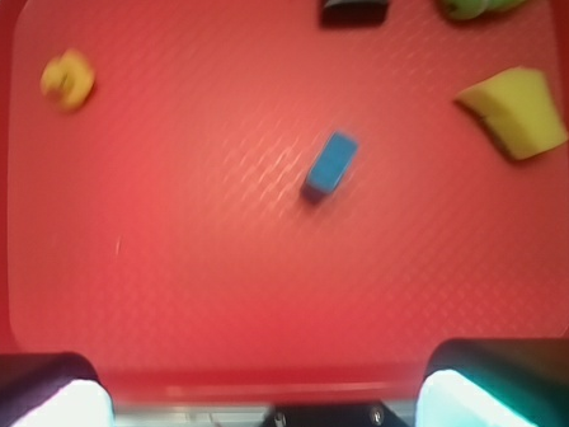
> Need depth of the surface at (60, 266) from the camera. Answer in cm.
In camera coordinates, the surface at (60, 266) has a depth of 26.5cm.
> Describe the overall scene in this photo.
Several small objects are spread out on a textured surface, seen from above. Parts of a gripper show along the bottom edge, with a glow at both lower corners.
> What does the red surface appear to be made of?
It appears to be made of plastic.
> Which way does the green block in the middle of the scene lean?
That block is blue, not green.
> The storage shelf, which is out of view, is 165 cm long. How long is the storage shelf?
The storage shelf is 165 cm long.
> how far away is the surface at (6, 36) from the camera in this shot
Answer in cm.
The camera is separated from the surface at (6, 36) by 27.6cm.
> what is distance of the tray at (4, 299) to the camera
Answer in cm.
The camera's distance to the tray at (4, 299) comes out to 26.3cm.
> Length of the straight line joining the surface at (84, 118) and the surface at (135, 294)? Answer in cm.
The actual distance between the surface at (84, 118) and the surface at (135, 294) is close to 12.3cm.
